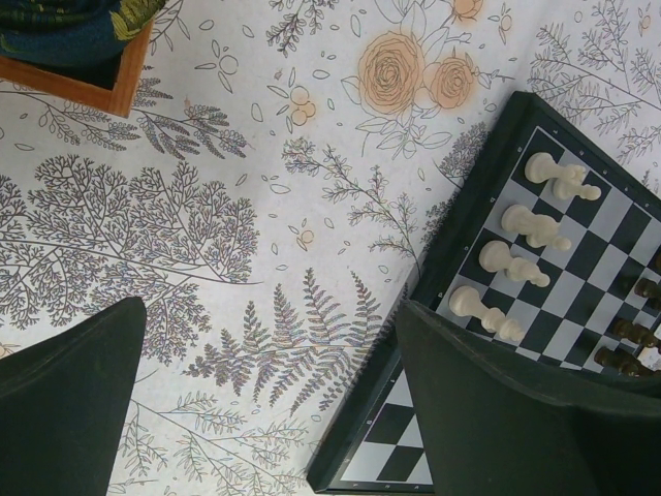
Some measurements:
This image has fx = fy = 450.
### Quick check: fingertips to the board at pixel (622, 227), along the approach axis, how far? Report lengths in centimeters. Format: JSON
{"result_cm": 13.7}

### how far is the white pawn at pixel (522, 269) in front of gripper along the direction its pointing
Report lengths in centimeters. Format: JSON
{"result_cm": 8.8}

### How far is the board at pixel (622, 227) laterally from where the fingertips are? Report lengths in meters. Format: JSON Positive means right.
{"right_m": 0.250}

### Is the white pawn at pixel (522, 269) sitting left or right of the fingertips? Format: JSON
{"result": "right"}

